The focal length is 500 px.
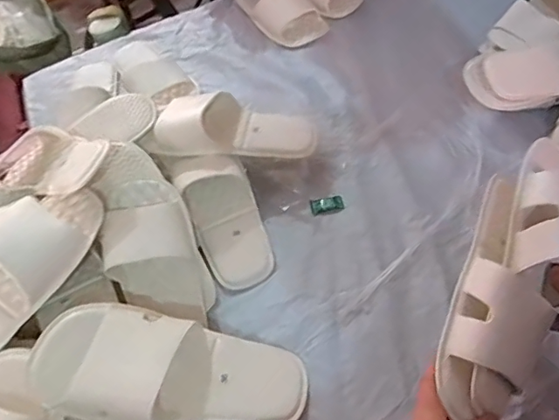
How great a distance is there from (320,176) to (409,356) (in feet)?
0.903

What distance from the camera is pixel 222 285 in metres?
0.643

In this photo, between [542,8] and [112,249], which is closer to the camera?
[112,249]

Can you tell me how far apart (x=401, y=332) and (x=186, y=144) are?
366mm

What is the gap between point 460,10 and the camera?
0.935m

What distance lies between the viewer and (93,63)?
3.195 ft

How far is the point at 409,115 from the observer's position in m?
0.725

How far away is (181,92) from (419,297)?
1.781 ft

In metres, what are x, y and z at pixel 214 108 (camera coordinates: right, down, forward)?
(-0.087, -0.139, 0.688)

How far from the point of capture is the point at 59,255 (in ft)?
1.878

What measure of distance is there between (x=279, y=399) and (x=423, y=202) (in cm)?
31.4

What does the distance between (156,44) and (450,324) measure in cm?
76.5

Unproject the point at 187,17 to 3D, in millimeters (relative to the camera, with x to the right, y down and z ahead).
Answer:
(-181, -385, 1015)

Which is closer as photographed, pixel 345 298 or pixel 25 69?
pixel 345 298

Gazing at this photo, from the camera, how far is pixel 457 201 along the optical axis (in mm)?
635

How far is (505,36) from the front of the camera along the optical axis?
76.2 cm

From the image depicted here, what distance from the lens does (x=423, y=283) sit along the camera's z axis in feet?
1.947

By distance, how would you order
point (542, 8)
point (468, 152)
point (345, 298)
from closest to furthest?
point (345, 298) < point (468, 152) < point (542, 8)

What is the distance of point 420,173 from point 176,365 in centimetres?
40.0

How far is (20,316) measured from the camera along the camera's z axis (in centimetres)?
55.4

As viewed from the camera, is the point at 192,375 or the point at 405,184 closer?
the point at 192,375

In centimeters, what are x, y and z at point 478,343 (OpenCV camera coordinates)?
(17.1, 11.4, 40.9)

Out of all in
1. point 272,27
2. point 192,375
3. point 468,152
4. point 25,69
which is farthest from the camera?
point 25,69
